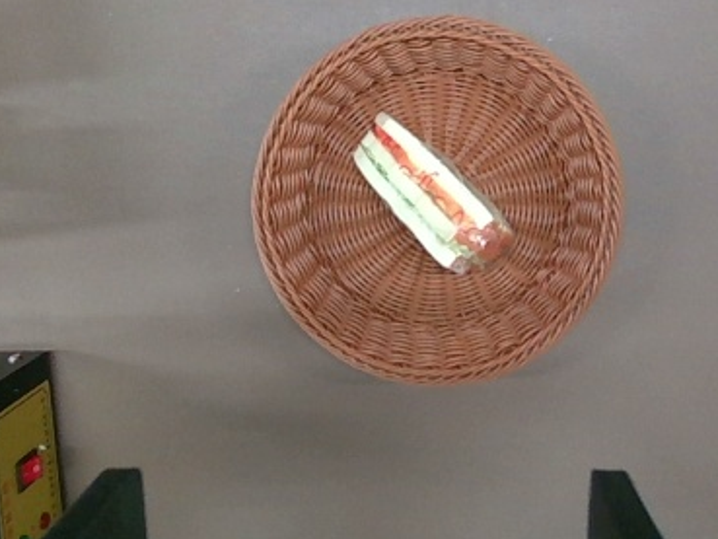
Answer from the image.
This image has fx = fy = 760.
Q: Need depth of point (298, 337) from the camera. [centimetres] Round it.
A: The depth is 65 cm.
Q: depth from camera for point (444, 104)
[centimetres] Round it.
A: About 59 cm.
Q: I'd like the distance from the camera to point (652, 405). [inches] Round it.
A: I'd say 25 in.
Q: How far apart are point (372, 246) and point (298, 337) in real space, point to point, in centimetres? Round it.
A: About 10 cm apart.
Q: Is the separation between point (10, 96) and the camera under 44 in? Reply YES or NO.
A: YES.
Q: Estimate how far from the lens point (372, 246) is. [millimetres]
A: I'd say 617 mm.
